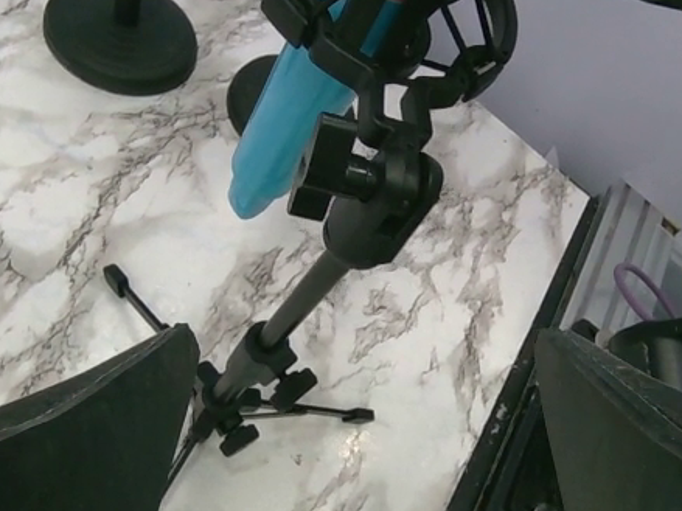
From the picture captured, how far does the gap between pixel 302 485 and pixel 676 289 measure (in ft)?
1.524

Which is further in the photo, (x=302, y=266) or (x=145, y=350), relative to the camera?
(x=302, y=266)

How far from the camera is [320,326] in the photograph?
0.447 m

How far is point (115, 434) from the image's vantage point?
0.109m

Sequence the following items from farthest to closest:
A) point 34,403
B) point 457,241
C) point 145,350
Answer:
point 457,241 > point 145,350 > point 34,403

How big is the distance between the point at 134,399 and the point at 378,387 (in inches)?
13.33

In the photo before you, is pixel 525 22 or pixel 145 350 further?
pixel 525 22

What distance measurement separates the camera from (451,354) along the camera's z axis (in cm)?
47.8

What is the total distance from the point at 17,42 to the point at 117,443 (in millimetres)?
441

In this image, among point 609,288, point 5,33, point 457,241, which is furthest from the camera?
point 609,288

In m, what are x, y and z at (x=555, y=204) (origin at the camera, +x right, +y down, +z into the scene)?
(0.220, -0.053, 0.609)

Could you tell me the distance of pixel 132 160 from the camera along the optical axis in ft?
1.482

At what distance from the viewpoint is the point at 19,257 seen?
39.2 centimetres

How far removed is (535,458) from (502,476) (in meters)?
0.034

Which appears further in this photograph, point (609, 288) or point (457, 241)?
point (609, 288)

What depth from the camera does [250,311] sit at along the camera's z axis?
43.3cm

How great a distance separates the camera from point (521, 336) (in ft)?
1.687

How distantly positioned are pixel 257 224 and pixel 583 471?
0.377 meters

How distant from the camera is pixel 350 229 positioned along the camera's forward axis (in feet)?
0.527

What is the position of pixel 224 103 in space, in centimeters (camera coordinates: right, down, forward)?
(-9.3, -12.3, 50.6)

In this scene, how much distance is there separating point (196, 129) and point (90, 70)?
0.083 metres

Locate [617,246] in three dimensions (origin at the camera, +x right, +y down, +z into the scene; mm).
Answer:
(290, -10, 615)

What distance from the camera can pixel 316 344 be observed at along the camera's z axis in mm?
440
